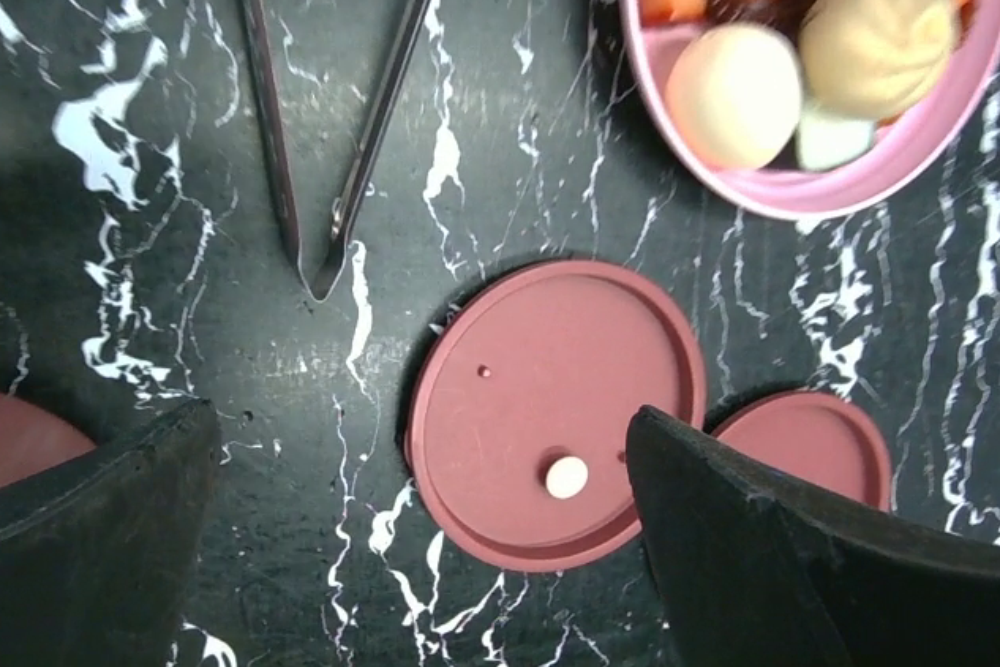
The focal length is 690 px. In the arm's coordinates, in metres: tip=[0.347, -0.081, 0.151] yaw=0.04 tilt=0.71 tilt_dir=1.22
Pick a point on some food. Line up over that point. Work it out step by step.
Food: at (735, 81)
Going straight down, the gripper lands at: (322, 302)
Gap right in the picture ≈ 0.151 m
Gap up in the picture ≈ 0.084 m
Picture right, in the arm's axes = (cos(yaw), sin(yaw)) = (cos(0.04), sin(0.04)) = (0.999, 0.040)
Picture up, in the arm's axes = (-sin(yaw), cos(yaw)) = (-0.040, 0.999)
Move = gap right * picture right + gap up * picture up = 0.151 * (0.999, 0.040) + 0.084 * (-0.040, 0.999) = (0.147, 0.090) m
Goal = tip + move = (0.347, -0.081) + (0.147, 0.090) = (0.494, 0.009) m
Distance to move = sqrt(0.147^2 + 0.090^2) = 0.172 m
Lined up before moving (within 0.02 m)? 0.172 >= 0.02, so no
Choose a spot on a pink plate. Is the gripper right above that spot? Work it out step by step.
Pink plate: at (785, 195)
Going straight down, the gripper lands at: (322, 302)
Gap right in the picture ≈ 0.207 m
Gap up in the picture ≈ 0.041 m
Picture right, in the arm's axes = (cos(yaw), sin(yaw)) = (cos(0.04), sin(0.04)) = (0.999, 0.040)
Picture up, in the arm's axes = (-sin(yaw), cos(yaw)) = (-0.040, 0.999)
Move = gap right * picture right + gap up * picture up = 0.207 * (0.999, 0.040) + 0.041 * (-0.040, 0.999) = (0.205, 0.049) m
Goal = tip + move = (0.347, -0.081) + (0.205, 0.049) = (0.552, -0.032) m
Distance to move = sqrt(0.205^2 + 0.049^2) = 0.211 m
Lined up (within 0.02 m)? 0.211 >= 0.02, so no
